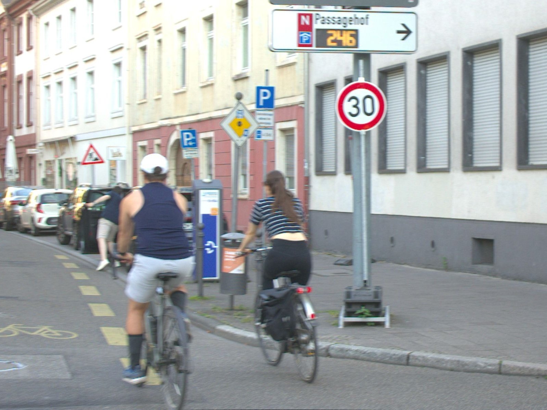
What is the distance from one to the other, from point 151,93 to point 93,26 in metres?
8.89

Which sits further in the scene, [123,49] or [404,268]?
[123,49]

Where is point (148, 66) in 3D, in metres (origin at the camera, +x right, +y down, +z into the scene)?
(-4.65, -5.12, 43.41)

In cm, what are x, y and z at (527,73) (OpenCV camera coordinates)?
(390, -201, 1800)

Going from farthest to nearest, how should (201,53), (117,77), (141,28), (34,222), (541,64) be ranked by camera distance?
(117,77), (141,28), (34,222), (201,53), (541,64)

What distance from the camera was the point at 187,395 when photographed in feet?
26.3

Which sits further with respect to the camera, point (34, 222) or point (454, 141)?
point (34, 222)

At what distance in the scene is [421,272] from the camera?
20322 mm

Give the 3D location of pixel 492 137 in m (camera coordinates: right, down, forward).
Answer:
(3.62, -1.11, 19.31)

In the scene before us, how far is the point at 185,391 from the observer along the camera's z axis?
25.7 feet

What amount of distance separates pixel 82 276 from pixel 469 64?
25.2 ft

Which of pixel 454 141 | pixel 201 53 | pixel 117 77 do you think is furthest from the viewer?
pixel 117 77

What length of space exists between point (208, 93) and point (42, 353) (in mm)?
25603

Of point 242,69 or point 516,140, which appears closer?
point 516,140

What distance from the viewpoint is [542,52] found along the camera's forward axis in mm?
17809

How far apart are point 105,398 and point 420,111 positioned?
1422 centimetres

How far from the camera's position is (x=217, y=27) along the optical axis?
3487cm

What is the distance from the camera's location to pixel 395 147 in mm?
23034

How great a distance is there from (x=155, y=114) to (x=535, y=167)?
26.0 m

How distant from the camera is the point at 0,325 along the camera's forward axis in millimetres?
12711

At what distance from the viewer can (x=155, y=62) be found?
140 ft

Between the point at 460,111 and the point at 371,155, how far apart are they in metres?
4.07

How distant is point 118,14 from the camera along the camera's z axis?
4696 centimetres
